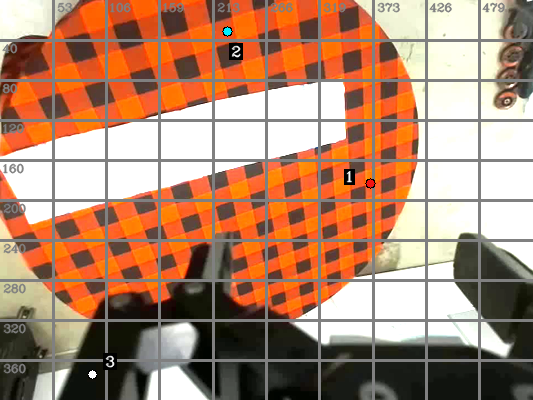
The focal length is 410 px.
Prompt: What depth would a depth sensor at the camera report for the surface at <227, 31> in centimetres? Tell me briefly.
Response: Maybe 73.4 centimetres.

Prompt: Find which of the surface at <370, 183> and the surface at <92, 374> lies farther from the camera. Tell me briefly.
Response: The surface at <370, 183>.

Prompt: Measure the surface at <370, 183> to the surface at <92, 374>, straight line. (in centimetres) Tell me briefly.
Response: Close to 94.2 centimetres.

